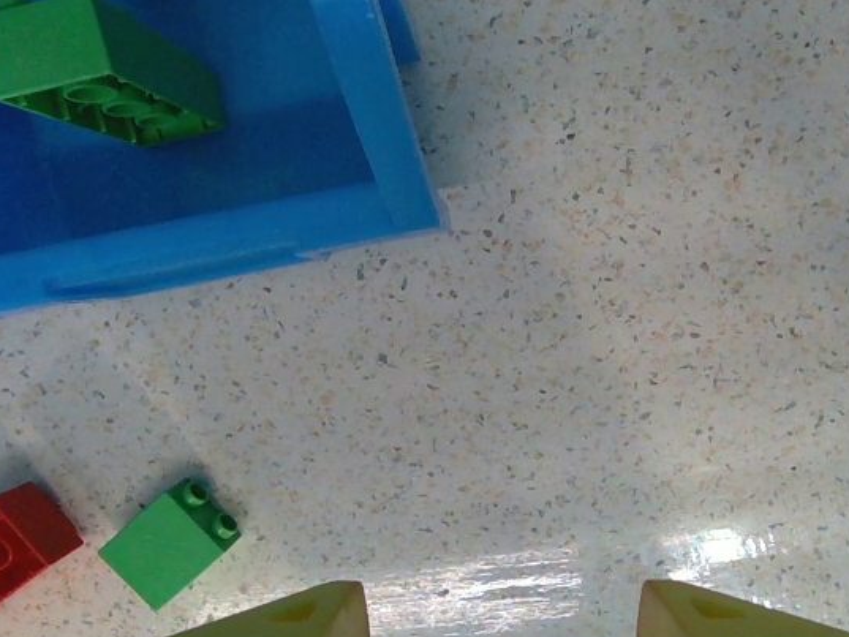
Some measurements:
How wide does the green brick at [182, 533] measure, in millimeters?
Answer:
Approximately 30 millimeters.
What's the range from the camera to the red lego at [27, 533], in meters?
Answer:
Approximately 0.220 meters.
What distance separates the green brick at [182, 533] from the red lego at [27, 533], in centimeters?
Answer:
Approximately 5.4 centimeters.
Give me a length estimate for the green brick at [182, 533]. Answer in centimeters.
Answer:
Approximately 4.2 centimeters.
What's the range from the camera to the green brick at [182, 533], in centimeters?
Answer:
Approximately 22.5 centimeters.
